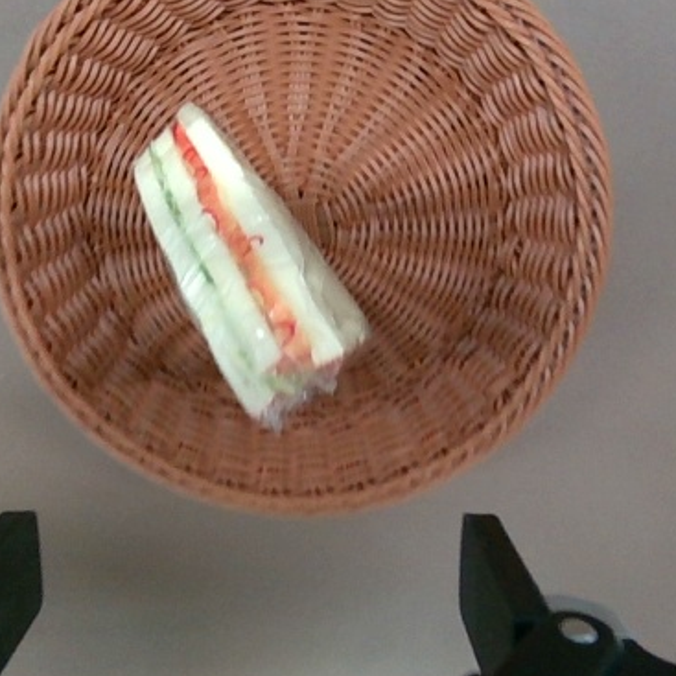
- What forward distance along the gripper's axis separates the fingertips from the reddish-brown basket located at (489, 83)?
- 20.0 cm
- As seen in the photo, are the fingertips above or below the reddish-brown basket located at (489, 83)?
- below
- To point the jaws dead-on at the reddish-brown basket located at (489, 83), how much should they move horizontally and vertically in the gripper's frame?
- 9.9 cm right and 12.2 cm up
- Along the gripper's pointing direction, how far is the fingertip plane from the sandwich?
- 13.9 cm
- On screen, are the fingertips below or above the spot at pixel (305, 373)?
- below
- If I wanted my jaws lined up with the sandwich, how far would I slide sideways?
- 1.3 cm left
